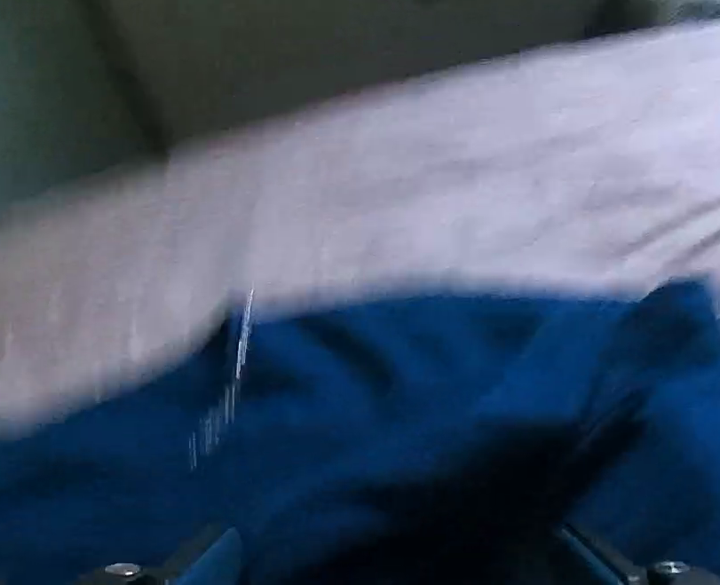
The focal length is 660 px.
Prompt: quick check: point (480,91) or point (469,159) closer to cam?
Response: Point (469,159) is the nearer one.

Prompt: Estimate the distance from the camera to point (26,93). Report lengths in cm.
Response: Looks like 120.5 cm.

Prompt: I'm checking: point (134,367) further than 30 cm from the camera? Write 1 for yes and 0 for no.
Response: 1

Prompt: Depth comparison between point (215,308) and point (286,217): which is farther?
Response: Farther: point (286,217)

Prompt: Give the depth of point (718,431) relative to the camera. Report lengths in cm.
Response: Roughly 16.9 cm from the viewpoint.

